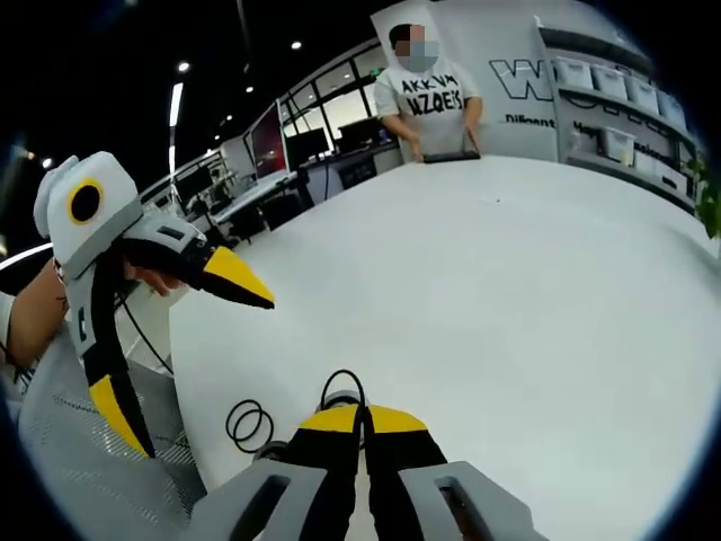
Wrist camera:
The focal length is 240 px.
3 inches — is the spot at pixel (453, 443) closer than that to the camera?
No.
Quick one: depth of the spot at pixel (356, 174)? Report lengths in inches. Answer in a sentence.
Seen from the camera, the spot at pixel (356, 174) lies at a depth of 79.0 inches.
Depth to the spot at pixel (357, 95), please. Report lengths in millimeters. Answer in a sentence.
Seen from the camera, the spot at pixel (357, 95) lies at a depth of 2739 millimeters.
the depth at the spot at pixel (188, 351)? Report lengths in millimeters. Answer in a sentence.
The camera sees the spot at pixel (188, 351) at a depth of 269 millimeters.
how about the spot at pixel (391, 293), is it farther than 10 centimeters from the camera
Yes.
